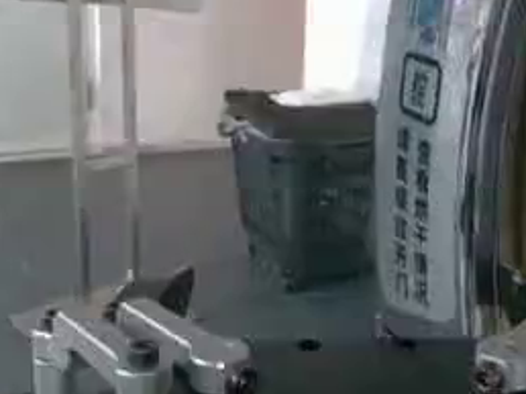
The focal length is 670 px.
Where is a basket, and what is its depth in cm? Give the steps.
Position in the image: (302, 145)
Edge pixels: (297, 107), (297, 290)
Apparent span = 290 − 107 = 183 px
Physical span ≈ 43.0 cm
Depth = focal length × physical span / apparent span = 670 × 43.0 / 183 = 157.4 cm
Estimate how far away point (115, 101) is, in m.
2.942
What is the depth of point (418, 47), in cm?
21.5
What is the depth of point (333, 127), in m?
1.578
